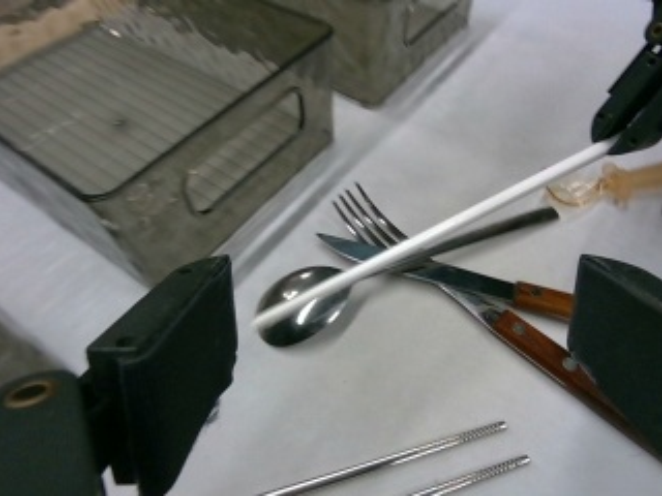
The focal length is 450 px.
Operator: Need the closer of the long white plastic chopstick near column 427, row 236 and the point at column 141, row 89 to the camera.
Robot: the long white plastic chopstick near column 427, row 236
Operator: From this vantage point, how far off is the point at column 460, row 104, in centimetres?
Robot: 31.8 cm
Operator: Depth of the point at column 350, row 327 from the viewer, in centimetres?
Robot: 22.2 cm
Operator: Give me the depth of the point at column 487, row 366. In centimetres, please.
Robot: 20.6 cm
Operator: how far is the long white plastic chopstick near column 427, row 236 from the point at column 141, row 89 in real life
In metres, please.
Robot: 0.249 m
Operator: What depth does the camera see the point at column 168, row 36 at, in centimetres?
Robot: 34.8 cm
